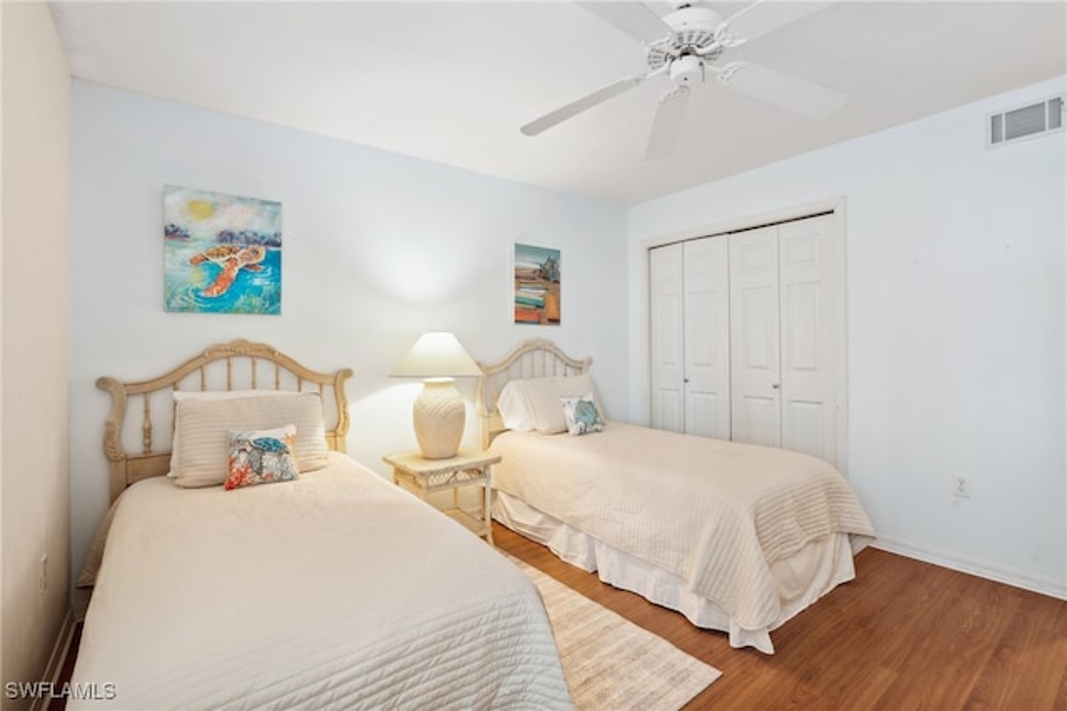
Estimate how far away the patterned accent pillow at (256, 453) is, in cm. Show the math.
Edge pixels: (227, 467), (298, 468)
Physical size: about 31.1 cm
Size in the image = sqrt((298 - 227)^2 + (468 - 467)^2) = 71 px
Focal length: about 500 px
Depth = focal length * physical size / size in the image = 500 * 31.1 / 71 = 219.0 cm
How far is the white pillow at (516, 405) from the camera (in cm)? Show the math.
Edge pixels: (510, 380), (520, 432)
Physical size: about 36.3 cm
Size in the image = sqrt((520 - 510)^2 + (432 - 380)^2) = 53 px
Depth = focal length * physical size / size in the image = 500 * 36.3 / 53 = 342.5 cm
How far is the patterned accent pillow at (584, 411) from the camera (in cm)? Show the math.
Edge pixels: (577, 395), (586, 434)
Physical size: about 27.2 cm
Size in the image = sqrt((586 - 577)^2 + (434 - 395)^2) = 40 px
Depth = focal length * physical size / size in the image = 500 * 27.2 / 40 = 340.0 cm
